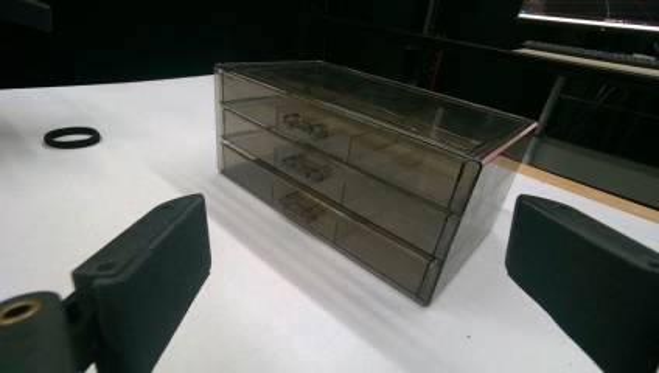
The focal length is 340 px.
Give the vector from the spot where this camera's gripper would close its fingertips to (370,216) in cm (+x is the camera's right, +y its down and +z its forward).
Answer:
(1.9, 1.4, 11.2)

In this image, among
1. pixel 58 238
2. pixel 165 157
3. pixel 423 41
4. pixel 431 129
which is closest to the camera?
pixel 58 238

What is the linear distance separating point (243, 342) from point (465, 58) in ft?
6.706

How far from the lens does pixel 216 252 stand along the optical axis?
0.239 meters

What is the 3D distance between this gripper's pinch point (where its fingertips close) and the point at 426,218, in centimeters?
9.8

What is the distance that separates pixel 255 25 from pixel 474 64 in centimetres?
122.3

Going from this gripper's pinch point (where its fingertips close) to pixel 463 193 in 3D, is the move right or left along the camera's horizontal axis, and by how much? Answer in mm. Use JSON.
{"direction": "right", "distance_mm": 62}

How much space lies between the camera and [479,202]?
20.4cm

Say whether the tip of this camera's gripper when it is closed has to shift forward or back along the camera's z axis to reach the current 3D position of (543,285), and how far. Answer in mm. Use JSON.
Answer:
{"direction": "back", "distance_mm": 30}

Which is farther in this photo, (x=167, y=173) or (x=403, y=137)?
(x=167, y=173)

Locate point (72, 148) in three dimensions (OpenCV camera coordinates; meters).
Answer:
(-0.266, -0.039, 0.347)

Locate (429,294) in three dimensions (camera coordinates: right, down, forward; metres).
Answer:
(0.063, 0.068, 0.210)

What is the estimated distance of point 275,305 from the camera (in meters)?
0.205

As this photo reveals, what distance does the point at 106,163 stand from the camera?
32.7cm

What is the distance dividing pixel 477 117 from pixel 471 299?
0.470 ft

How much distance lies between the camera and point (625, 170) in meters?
1.440

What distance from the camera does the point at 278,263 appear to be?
9.31 inches

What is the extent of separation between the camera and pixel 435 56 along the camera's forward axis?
1954mm

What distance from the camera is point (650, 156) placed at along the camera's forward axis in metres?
1.546

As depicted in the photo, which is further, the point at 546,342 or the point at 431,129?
the point at 431,129

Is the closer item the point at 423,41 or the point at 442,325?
the point at 442,325

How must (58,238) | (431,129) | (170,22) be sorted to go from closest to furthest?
(58,238) < (431,129) < (170,22)

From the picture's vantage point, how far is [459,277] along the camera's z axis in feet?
0.806

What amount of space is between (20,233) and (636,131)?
2.124m

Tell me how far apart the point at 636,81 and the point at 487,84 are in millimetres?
878

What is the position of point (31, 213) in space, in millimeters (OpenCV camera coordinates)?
(-223, 21, 252)

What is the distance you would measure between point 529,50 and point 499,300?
134.7 centimetres
